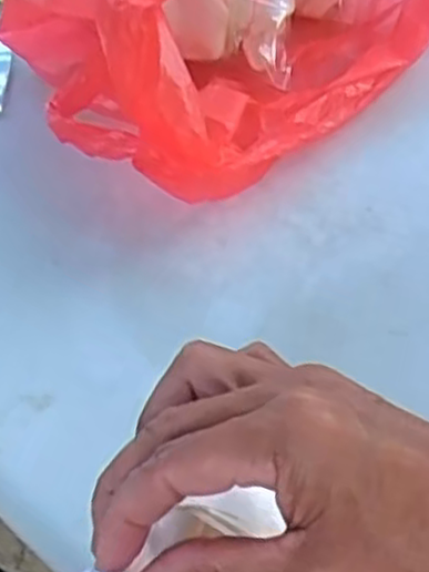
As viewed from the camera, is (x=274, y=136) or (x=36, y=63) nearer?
(x=274, y=136)

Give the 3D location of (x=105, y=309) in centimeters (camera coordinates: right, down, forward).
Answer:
(-6.8, 1.5, 51.3)

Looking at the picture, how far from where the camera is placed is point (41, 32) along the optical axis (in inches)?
25.63

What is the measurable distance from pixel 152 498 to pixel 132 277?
27.0cm

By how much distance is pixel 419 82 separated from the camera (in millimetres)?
599

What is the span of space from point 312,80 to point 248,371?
353 millimetres

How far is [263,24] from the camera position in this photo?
0.598 m

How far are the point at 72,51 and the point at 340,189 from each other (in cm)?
24.5

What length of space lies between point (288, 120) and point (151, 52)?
0.344 feet

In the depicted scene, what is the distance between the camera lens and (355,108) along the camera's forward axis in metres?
0.553

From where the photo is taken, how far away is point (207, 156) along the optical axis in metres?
0.490

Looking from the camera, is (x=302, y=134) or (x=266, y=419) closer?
(x=266, y=419)

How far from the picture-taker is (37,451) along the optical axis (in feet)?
1.485

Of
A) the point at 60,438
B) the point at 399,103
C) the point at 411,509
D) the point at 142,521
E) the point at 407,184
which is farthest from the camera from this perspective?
the point at 399,103

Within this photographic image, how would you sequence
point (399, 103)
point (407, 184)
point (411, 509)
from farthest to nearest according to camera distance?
point (399, 103) > point (407, 184) > point (411, 509)

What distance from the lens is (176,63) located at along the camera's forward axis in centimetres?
49.0

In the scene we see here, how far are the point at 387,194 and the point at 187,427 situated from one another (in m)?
0.296

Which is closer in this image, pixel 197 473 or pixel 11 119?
pixel 197 473

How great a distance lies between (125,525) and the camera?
27.8 centimetres

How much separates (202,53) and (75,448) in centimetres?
32.5

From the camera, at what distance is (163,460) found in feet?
0.880

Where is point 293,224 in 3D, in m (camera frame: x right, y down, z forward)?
(0.052, -0.041, 0.524)

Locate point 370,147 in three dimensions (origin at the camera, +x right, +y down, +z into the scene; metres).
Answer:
(0.111, -0.098, 0.557)
